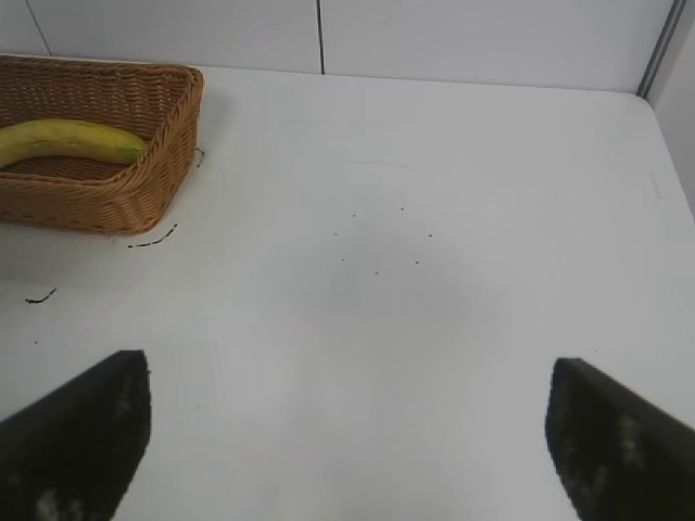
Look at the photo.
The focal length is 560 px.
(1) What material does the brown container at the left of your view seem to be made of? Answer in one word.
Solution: Wicker
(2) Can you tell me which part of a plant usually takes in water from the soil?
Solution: The roots
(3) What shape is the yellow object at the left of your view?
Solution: Long and slightly curved
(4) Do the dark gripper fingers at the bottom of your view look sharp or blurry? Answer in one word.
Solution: Blurry
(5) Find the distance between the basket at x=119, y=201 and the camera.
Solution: 45.2 cm.
